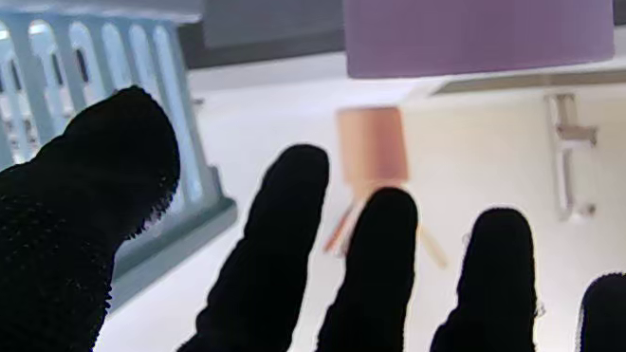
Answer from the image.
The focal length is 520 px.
<question>What is the distance between the surface at [417, 342] and the surface at [486, 171], measured point to point (cm)? Roughly is fine. Leave out the unit.</question>
<answer>20</answer>
<question>What is the distance between the surface at [568, 252] and the surface at [329, 27], measured point to point (cm)? Roughly is fine. Leave out the unit.</question>
<answer>30</answer>
<question>What is the distance between the surface at [449, 251] and the surface at [550, 172], measured point to point (cm)? Roughly is fine. Leave out the unit.</question>
<answer>12</answer>
<question>Tell me which of the surface at [550, 172] and the surface at [417, 342] sits nearer to the lens.</question>
<answer>surface at [550, 172]</answer>
<question>how far away is the surface at [568, 252] from the camera in this shot
(Unit: cm) Roughly is fine. Leave out the unit.</question>
<answer>45</answer>
<question>Let me know the depth of the surface at [442, 193]. (Unit: cm) Roughly is fine. Leave out the unit.</question>
<answer>49</answer>
<question>Give me the depth of the surface at [449, 251]. (Unit: cm) Roughly is fine. Leave out the unit.</question>
<answer>50</answer>
<question>does the surface at [486, 171] sit further than 90 centimetres away from the lens
(Y/N)</question>
<answer>N.</answer>
